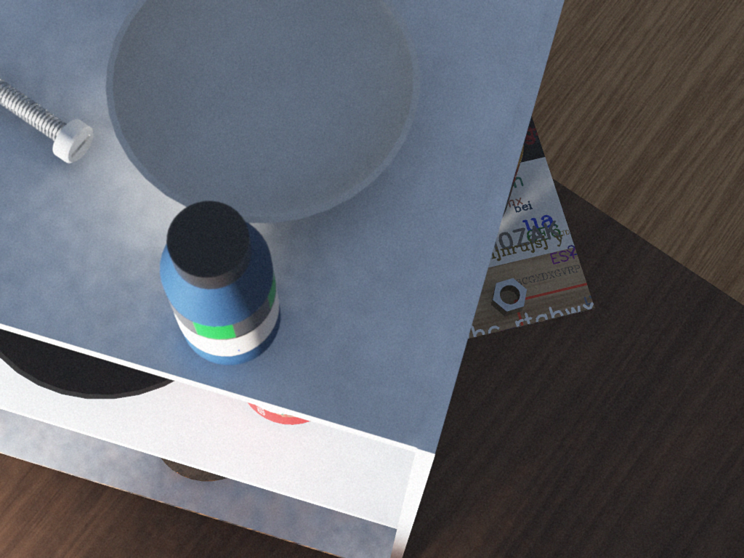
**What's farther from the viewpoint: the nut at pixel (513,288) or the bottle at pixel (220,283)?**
The nut.

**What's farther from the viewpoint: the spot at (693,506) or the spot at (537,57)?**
The spot at (693,506).

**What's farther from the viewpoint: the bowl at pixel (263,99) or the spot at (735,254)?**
The spot at (735,254).

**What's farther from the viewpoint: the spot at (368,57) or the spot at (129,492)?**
The spot at (129,492).

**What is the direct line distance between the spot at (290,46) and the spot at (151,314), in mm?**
142mm.

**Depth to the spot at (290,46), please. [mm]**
586mm.

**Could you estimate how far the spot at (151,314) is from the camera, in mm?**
546mm.

